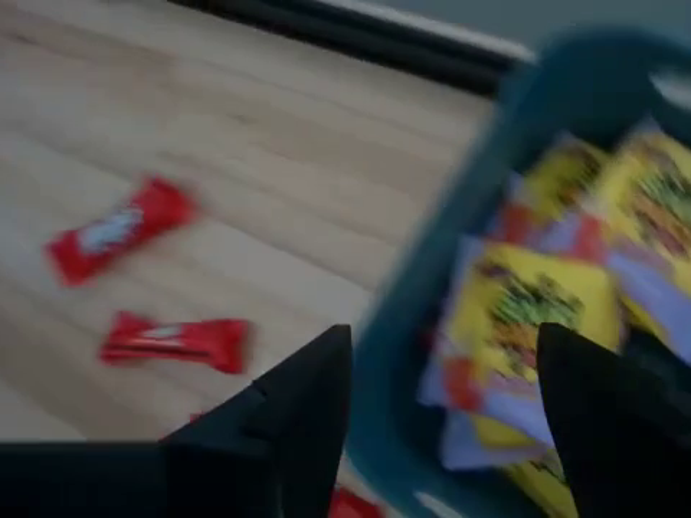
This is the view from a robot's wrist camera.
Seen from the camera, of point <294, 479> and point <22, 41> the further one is point <22, 41>.
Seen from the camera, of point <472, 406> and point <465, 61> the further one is point <465, 61>.
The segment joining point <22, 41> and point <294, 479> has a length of 17.1 in.
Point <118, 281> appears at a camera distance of 11.8 in.
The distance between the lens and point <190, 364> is 10.8 in.
